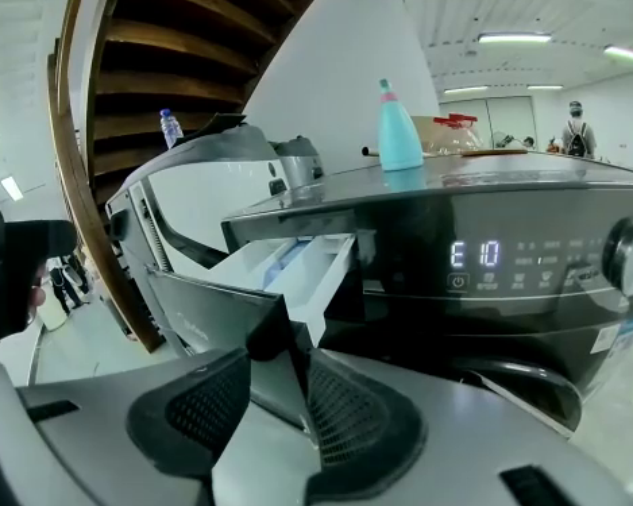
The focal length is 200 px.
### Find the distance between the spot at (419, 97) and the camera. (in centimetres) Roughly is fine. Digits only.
122

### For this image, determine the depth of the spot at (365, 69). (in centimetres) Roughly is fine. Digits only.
117

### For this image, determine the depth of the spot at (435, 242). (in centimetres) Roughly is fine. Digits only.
16

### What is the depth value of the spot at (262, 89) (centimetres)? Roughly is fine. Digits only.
140

